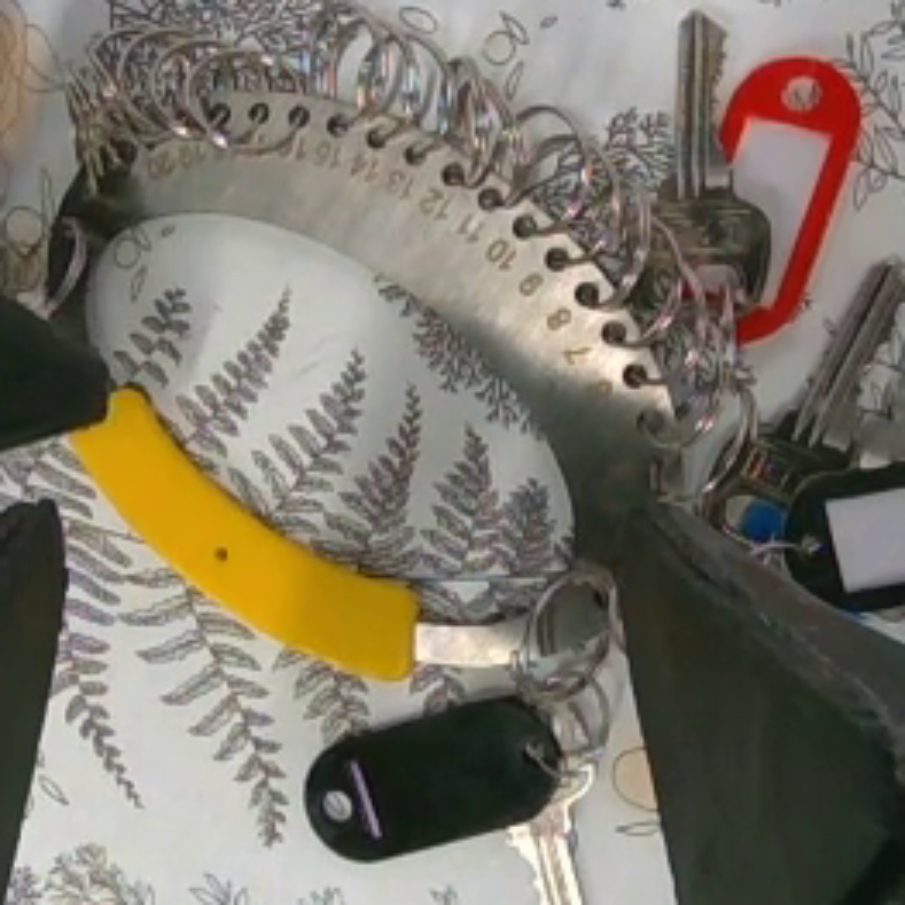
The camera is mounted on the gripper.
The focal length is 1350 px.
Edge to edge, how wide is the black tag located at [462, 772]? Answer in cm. 2
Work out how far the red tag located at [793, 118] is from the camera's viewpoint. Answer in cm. 22
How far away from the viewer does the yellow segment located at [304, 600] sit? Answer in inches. 10
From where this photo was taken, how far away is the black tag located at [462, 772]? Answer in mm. 235
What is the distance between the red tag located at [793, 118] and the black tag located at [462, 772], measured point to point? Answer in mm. 125
